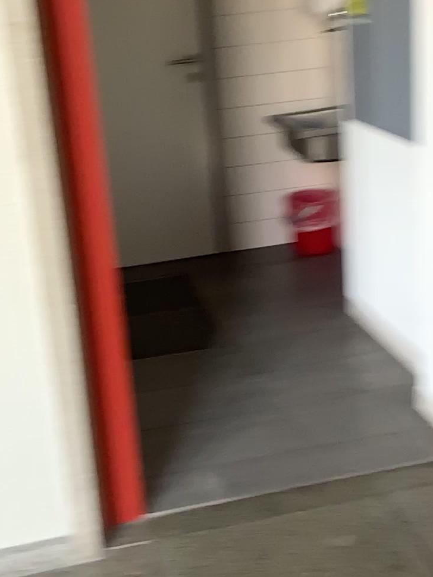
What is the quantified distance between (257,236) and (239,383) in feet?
5.39

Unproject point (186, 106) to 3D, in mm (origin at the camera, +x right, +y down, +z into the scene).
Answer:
(-151, -905, 4683)

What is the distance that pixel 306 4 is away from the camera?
4622mm

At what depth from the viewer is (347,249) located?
4.14 meters

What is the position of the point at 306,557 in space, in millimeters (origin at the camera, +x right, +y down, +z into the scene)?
(231, 689, 2453)

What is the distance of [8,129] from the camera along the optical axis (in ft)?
7.11

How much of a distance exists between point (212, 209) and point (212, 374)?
60.6 inches

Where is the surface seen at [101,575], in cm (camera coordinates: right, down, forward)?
(-29, 73, 245)

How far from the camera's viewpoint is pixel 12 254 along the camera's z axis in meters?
2.27

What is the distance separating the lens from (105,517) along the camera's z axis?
2.58 metres

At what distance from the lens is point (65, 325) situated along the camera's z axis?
2333mm

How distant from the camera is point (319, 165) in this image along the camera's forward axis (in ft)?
15.9

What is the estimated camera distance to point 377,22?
3429 millimetres

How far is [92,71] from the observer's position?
14.3 feet
